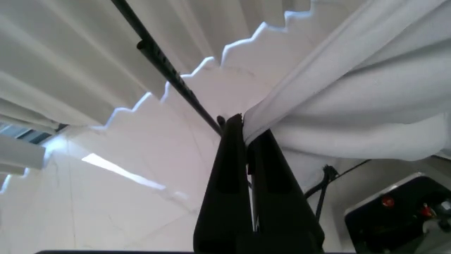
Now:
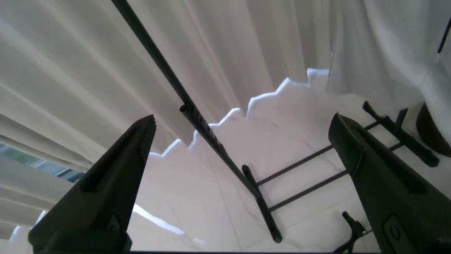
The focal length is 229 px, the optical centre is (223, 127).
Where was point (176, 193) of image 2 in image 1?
[150, 149]
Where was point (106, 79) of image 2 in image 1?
[53, 21]
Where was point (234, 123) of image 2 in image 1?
[208, 73]
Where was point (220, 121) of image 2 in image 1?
[193, 72]
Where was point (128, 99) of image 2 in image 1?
[85, 47]
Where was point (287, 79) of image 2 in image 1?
[264, 23]
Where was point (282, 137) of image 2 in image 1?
[258, 87]
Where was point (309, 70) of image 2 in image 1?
[286, 13]
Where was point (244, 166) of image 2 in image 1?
[219, 117]
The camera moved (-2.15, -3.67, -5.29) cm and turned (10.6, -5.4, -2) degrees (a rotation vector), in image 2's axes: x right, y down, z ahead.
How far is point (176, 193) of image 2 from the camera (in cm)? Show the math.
Match in image 1: (150, 149)
Lens distortion: small
Without the rotation = (150, 149) rotated by (-10.6, 5.4, 2) degrees = (170, 190)
Parallax in x = 170 - 176 = -6 px, too small to triangulate
Depth by eye ≈ 128.2 cm
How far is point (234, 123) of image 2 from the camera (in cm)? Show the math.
Match in image 1: (208, 73)
Lens distortion: small
Without the rotation = (208, 73) rotated by (-10.6, 5.4, 2) degrees = (231, 116)
Parallax in y = 116 - 123 = -7 px, too small to triangulate
Depth by eye ≈ 141.6 cm
